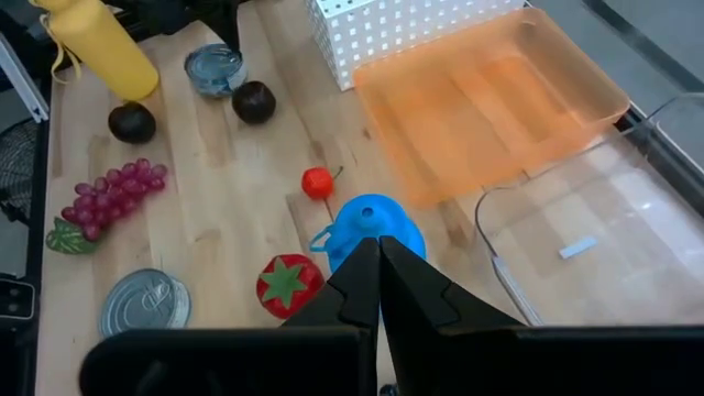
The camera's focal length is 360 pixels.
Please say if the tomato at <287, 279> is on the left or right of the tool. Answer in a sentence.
In this image, the tomato at <287, 279> sits on the gripper's left.
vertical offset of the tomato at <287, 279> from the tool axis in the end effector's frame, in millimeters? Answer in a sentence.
For the arm to point straight at the tomato at <287, 279>, its up/down shift in the gripper's frame is 137 mm down.
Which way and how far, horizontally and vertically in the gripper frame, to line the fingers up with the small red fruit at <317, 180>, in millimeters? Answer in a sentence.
The alignment correction needed for the small red fruit at <317, 180> in the gripper's own frame is 49 mm to the left and 73 mm down.
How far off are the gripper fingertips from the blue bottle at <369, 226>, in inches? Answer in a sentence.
The gap from the gripper tips to the blue bottle at <369, 226> is around 3.9 in.
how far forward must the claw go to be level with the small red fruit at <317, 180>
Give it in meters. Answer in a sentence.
The forward distance from the fingertips along the tool axis to the small red fruit at <317, 180> is 0.297 m.
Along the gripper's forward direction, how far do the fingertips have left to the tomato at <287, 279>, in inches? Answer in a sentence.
The forward distance from the fingertips along the tool axis to the tomato at <287, 279> is 7.5 in.
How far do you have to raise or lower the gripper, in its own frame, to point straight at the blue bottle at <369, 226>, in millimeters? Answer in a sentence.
The TCP, moving up or down in the gripper frame to center on the blue bottle at <369, 226>, needs to go 33 mm down.
